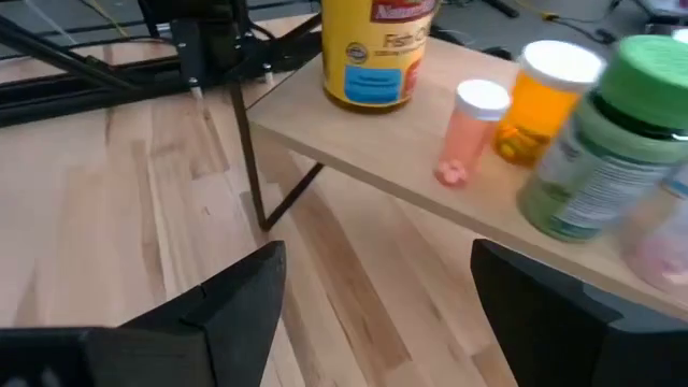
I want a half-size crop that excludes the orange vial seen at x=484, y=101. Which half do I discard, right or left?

right

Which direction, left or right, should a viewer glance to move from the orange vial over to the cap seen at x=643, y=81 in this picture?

right

